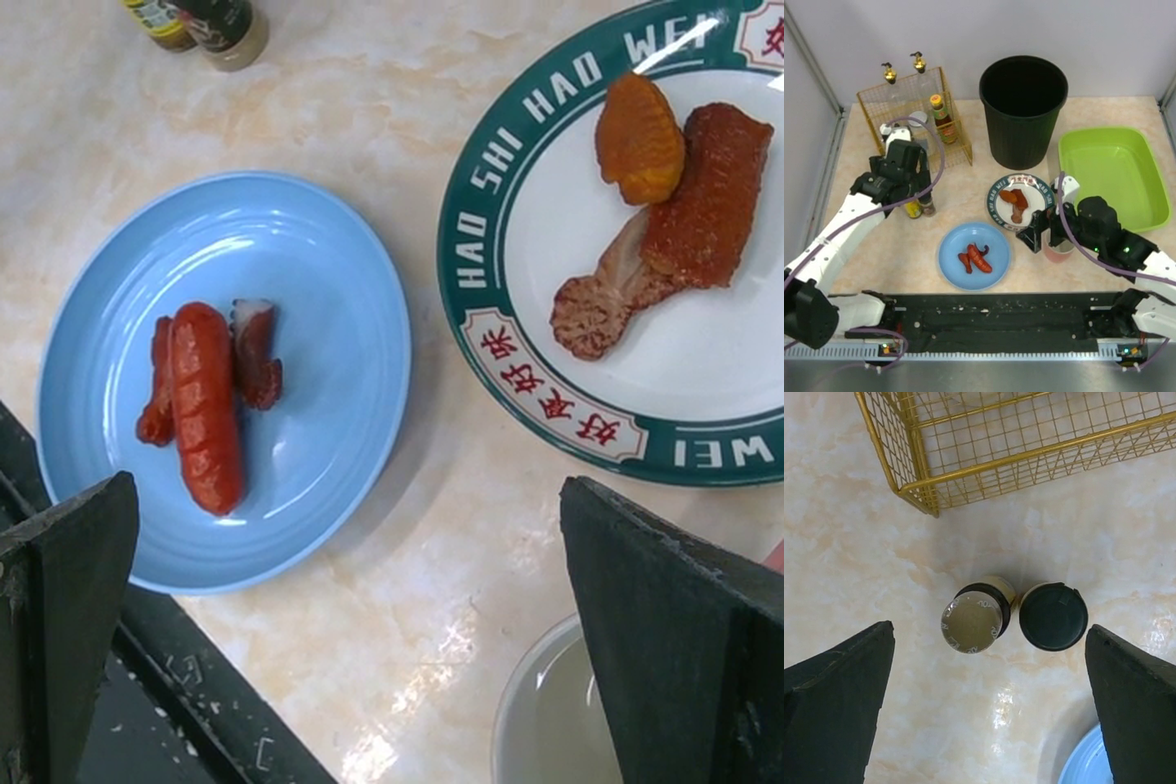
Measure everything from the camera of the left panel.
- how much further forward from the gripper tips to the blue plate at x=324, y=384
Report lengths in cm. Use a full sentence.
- The approach-axis offset between the TCP and the blue plate at x=324, y=384 is 13.2 cm.
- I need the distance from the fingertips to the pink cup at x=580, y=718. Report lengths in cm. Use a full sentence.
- The Euclidean distance from the gripper fingertips to the pink cup at x=580, y=718 is 11.9 cm.
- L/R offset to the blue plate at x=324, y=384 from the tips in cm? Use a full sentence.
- The TCP must translate sideways to align with the blue plate at x=324, y=384, by 1.5 cm to the left.
